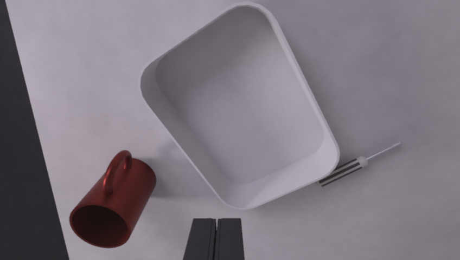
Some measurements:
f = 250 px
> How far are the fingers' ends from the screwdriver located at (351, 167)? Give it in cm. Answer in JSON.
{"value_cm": 25.9}
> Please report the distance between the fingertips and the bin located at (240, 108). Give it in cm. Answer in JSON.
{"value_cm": 19.9}
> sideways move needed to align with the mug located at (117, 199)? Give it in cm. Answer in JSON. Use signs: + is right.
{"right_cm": -12.2}
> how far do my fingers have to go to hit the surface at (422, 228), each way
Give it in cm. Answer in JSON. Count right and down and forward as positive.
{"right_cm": 29.7, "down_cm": 20.9, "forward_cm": 18.8}
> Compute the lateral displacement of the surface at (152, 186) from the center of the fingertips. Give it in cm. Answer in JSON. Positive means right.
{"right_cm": -10.5}
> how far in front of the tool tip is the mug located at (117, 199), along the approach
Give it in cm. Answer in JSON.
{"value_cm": 12.4}
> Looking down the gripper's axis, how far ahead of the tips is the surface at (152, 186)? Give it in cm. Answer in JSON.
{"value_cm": 18.4}
